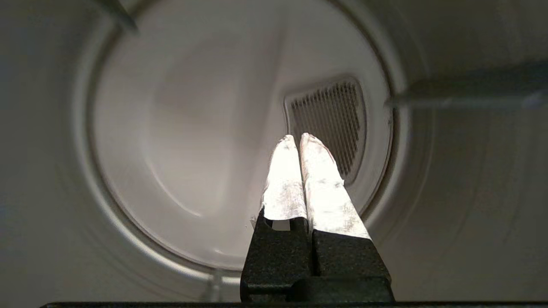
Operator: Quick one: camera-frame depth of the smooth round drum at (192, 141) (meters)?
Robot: 0.558 meters or so.
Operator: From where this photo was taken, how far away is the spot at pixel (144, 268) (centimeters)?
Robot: It's 54.9 centimeters away.
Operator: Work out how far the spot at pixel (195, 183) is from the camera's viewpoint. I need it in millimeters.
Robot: I'd say 576 millimeters.
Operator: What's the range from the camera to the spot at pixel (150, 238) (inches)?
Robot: Its depth is about 22.3 inches.
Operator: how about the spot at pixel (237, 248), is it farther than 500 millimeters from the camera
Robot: Yes
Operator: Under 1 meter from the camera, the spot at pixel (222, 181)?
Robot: Yes
